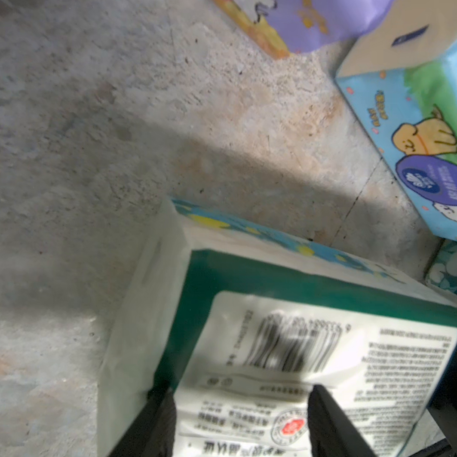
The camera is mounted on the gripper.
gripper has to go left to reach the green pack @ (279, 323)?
no
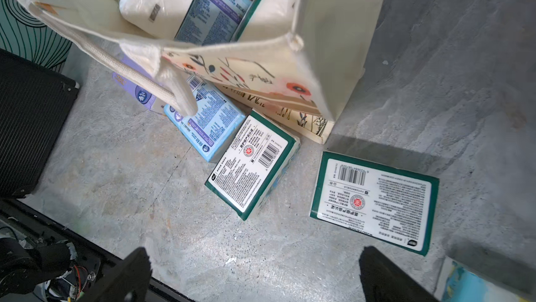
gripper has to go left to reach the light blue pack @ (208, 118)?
yes
